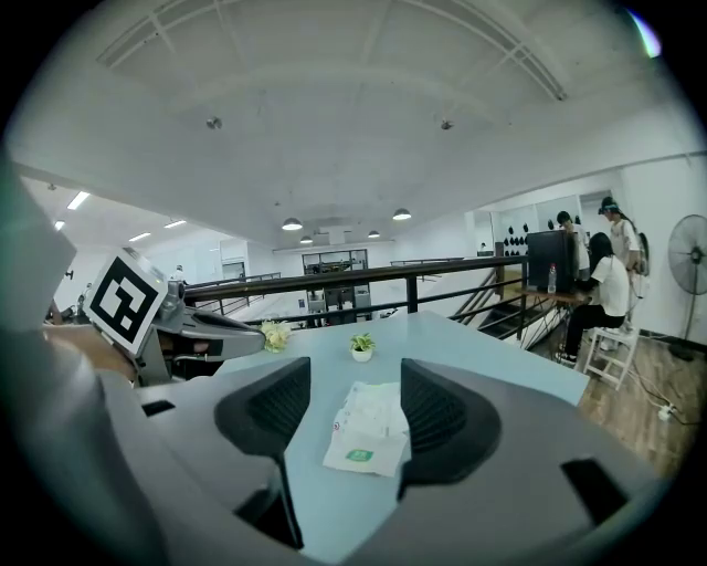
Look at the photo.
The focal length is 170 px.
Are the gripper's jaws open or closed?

They are open.

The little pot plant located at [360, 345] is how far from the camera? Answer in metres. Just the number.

0.47

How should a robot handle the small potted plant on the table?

Grip it gently by its white pot and keep it upright, without squeezing the leaves.

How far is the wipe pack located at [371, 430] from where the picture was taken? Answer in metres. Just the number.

0.20

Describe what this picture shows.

A wide-angle view from a gripper shows a pale blue table with a soft white packet and a small potted plant, with a railing behind it and people around a desk to the right.

